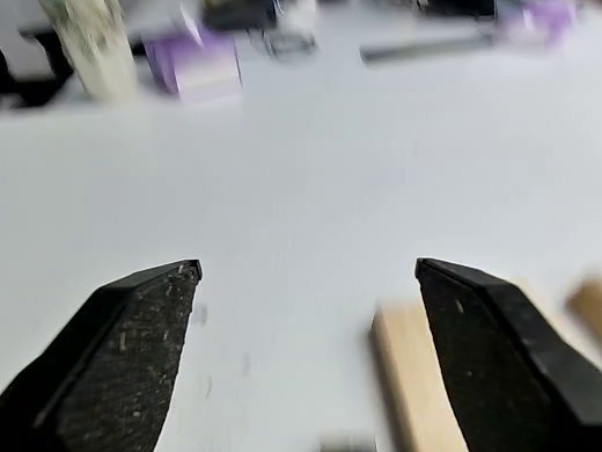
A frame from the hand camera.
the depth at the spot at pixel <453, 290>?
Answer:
roughly 7.7 cm
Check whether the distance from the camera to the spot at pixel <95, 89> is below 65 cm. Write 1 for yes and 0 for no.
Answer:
1
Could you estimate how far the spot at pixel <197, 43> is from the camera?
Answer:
roughly 47.7 cm
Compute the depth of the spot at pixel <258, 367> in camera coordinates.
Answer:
roughly 19.5 cm
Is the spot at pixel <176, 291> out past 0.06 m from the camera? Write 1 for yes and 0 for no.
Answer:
1
